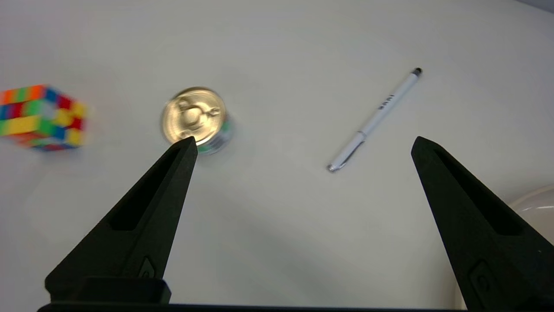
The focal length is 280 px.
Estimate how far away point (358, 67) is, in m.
0.34
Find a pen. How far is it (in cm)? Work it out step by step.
Location: (374, 118)
Edge pixels: (330, 171), (420, 68)
Span in the image = √((420 − 330)² + (171 − 68)²) = 137 px
Actual span ≈ 16.1 cm
Depth = focal length × actual span ÷ span in the image = 280 × 16.1 ÷ 137 = 32.9 cm
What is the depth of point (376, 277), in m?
0.26
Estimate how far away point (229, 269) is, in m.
0.29
